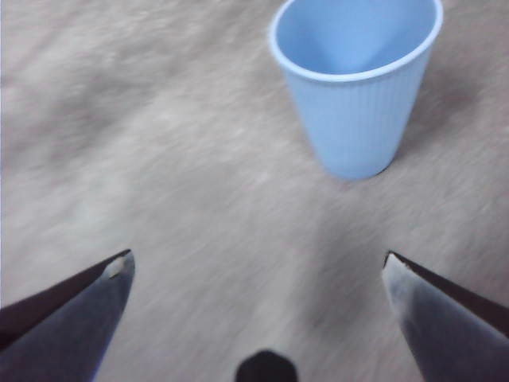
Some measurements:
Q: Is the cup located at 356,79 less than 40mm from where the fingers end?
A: no
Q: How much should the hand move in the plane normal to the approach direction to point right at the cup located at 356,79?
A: right by 43mm; up by 60mm
